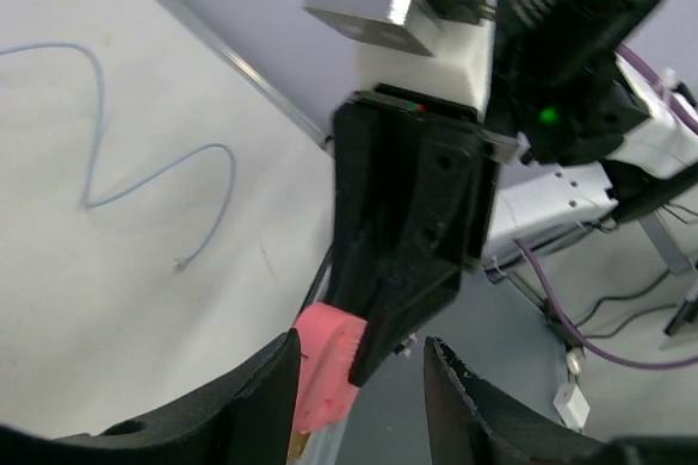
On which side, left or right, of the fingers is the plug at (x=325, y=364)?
left

